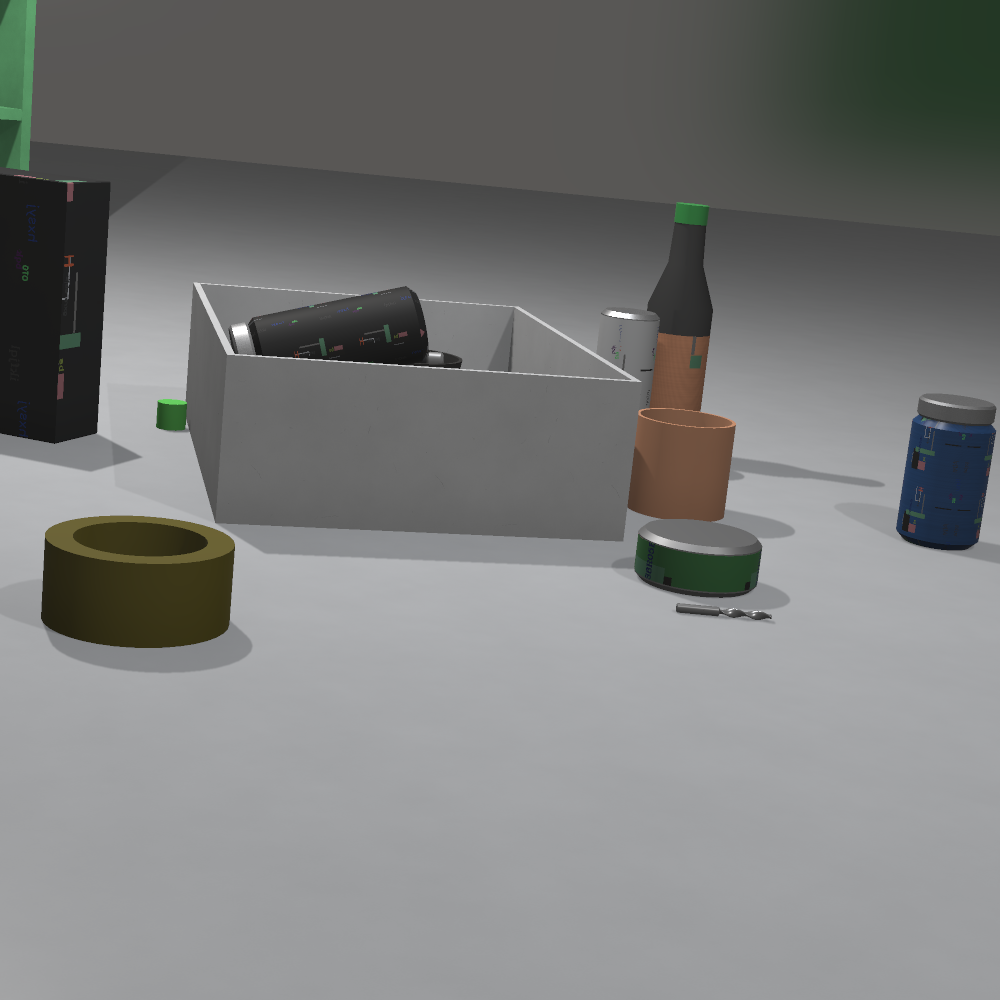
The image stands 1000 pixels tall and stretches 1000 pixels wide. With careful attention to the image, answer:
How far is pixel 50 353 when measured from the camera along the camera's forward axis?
4.909 feet

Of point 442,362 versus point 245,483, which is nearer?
point 245,483

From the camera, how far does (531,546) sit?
1.336 m

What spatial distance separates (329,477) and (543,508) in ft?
0.523

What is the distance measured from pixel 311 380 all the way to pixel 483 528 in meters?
0.167

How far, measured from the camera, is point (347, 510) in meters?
1.328

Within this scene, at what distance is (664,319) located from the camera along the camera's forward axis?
1.683 metres

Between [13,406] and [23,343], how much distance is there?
53 mm

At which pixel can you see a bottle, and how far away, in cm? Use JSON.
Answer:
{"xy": [682, 315], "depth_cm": 167.8}

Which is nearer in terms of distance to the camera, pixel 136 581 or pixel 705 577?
pixel 136 581

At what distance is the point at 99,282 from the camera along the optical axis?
1.530 meters

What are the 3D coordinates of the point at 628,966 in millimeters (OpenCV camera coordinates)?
(49, 177, 708)

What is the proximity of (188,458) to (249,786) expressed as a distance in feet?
2.287

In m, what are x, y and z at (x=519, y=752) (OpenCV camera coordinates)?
(0.010, 0.125, 0.922)

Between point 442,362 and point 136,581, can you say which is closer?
point 136,581

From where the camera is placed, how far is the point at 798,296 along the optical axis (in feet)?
10.981

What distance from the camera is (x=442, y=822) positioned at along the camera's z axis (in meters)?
0.826

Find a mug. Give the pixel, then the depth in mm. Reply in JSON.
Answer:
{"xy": [681, 464], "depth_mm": 1454}

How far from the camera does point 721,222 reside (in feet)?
17.108
